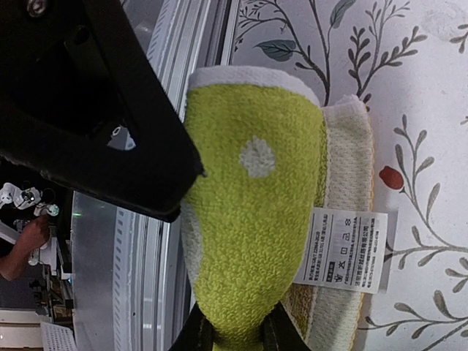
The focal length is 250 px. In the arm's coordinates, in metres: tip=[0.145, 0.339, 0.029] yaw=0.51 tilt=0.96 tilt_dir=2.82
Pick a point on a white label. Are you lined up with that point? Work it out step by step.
White label: at (345, 246)
Going straight down, the gripper lands at: (275, 288)
Gap right in the picture ~ 0.039 m
Gap up in the picture ~ 0.021 m
Picture right, in the arm's axes = (cos(yaw), sin(yaw)) = (cos(0.51), sin(0.51)) = (0.873, 0.488)
Picture up, in the arm's axes = (-sin(yaw), cos(yaw)) = (-0.488, 0.873)
Move = gap right * picture right + gap up * picture up = 0.039 * (0.873, 0.488) + 0.021 * (-0.488, 0.873) = (0.024, 0.037) m
Goal = tip + move = (0.145, 0.339) + (0.024, 0.037) = (0.169, 0.376) m
Distance to move = sqrt(0.024**2 + 0.037**2) = 0.044 m
Lined up (within 0.02 m)? 0.044 >= 0.02, so no
